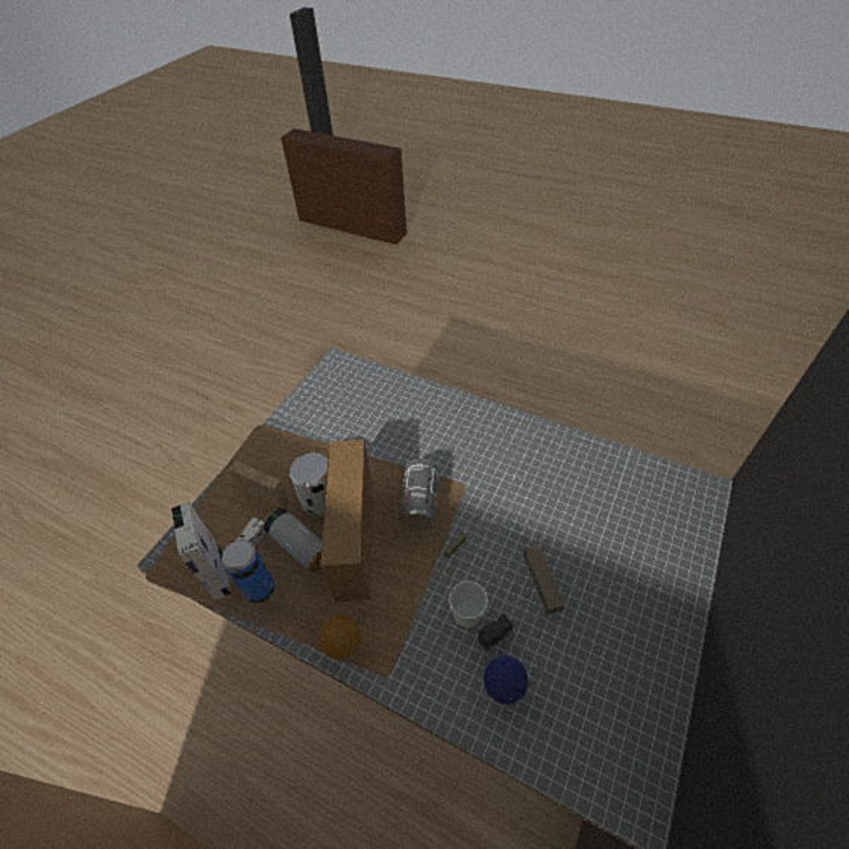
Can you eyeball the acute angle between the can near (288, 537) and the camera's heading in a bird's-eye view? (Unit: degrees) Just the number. 47
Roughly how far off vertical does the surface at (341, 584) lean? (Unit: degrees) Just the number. 0
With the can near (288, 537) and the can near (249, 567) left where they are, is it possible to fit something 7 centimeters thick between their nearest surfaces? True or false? False.
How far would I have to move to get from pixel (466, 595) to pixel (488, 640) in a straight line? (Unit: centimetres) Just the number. 9
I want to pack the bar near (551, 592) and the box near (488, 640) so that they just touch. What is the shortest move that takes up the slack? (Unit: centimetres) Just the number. 7
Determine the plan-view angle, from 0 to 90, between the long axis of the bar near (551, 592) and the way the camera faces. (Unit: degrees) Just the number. 11
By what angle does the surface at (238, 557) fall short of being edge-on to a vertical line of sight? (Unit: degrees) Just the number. 88
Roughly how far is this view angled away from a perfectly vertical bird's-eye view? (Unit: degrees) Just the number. 40
